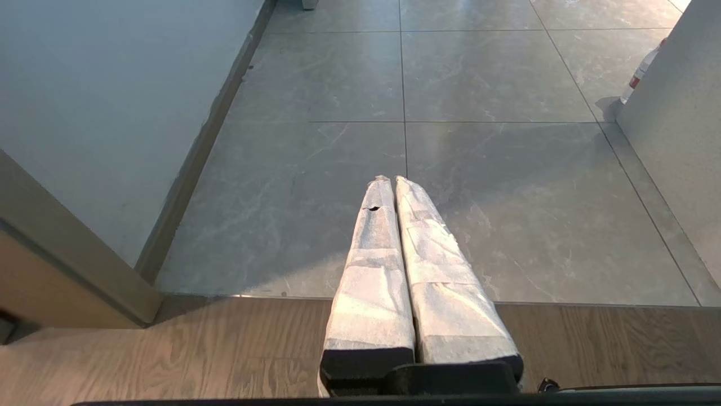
Input: 46 cm — is the spot at pixel x=588, y=269 closer than that to the camera? Reply YES or NO.
Output: NO
Input: distance camera the spot at pixel x=27, y=47
Measure in cm.
Output: Estimated at 54.9 cm.
Input: Please determine how far apart the spot at pixel x=604, y=327 and the spot at pixel x=27, y=47 are. Measure in cm.
Output: Best guess: 112.4 cm.
Input: Which object lies further away from the lens, the spot at pixel x=604, y=327 or the spot at pixel x=173, y=51?
Output: The spot at pixel x=173, y=51, it's more distant.
Input: Could you estimate how far the spot at pixel x=592, y=221 is from the camera (cm)?
Output: It's roughly 91.7 cm from the lens.
Input: From the spot at pixel x=557, y=136, how far is the spot at pixel x=588, y=269 (cm)?
Output: Estimated: 46.2 cm.
